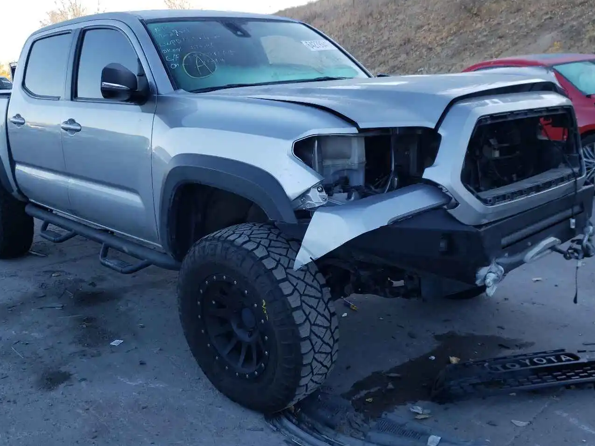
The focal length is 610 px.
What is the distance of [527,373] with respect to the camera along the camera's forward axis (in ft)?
10.4

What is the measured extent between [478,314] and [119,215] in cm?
244

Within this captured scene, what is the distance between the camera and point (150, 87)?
11.1ft

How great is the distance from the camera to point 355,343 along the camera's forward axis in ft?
12.3

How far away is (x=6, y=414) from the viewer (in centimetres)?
307

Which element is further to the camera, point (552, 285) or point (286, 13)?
point (286, 13)

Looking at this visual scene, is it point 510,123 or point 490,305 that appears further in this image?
point 490,305

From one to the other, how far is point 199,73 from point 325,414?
1.99 meters

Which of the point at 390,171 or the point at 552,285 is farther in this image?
the point at 552,285

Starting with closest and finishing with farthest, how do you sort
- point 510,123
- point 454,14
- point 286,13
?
point 510,123, point 454,14, point 286,13

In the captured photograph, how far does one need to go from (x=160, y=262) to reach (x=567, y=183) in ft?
7.26

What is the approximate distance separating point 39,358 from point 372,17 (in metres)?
26.2

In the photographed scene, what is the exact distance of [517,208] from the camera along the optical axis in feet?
8.89

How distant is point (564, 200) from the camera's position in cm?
304

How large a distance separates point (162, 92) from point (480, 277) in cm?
196

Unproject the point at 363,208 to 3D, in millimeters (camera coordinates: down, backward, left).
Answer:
(-57, -2407, -258)

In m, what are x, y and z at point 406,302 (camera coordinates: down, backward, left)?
(0.57, -4.37, -0.77)

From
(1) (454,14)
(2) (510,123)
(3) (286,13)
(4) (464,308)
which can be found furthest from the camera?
(3) (286,13)

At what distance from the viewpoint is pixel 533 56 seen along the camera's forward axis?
8351 millimetres

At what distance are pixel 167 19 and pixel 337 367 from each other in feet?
7.67

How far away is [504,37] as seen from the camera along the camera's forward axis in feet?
62.9

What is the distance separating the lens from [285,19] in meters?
4.41

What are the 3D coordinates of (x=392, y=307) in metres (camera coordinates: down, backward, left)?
(0.59, -4.29, -0.66)
